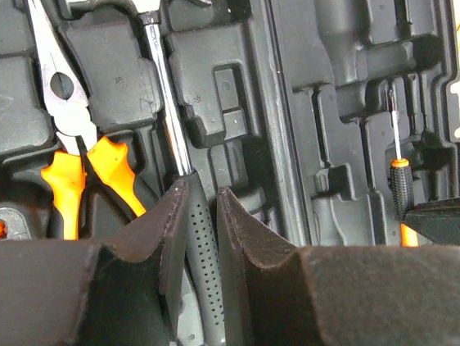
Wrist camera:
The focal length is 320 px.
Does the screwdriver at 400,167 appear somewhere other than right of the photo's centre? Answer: no
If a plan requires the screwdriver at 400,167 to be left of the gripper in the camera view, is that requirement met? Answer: no
